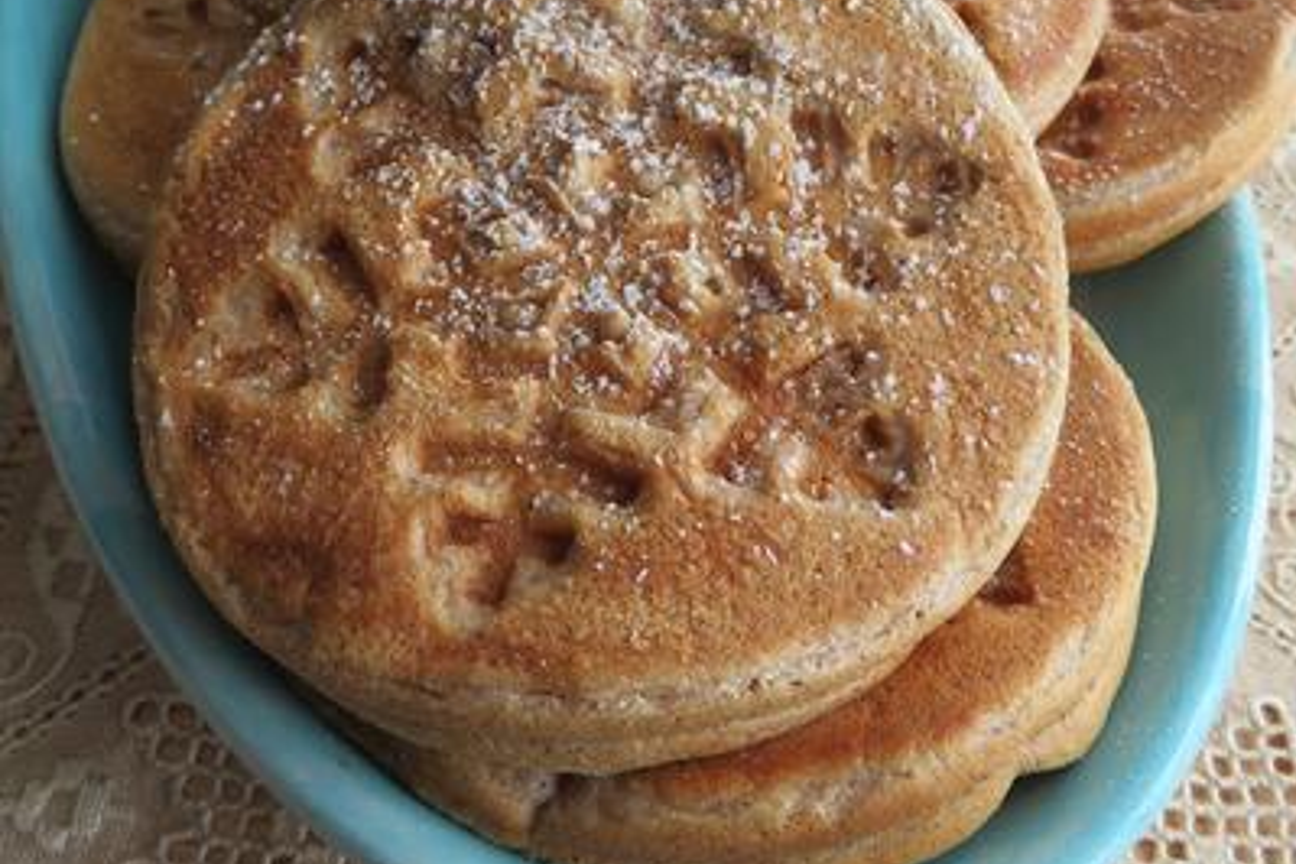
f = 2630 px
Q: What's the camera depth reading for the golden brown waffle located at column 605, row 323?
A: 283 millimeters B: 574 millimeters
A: A: 283 millimeters
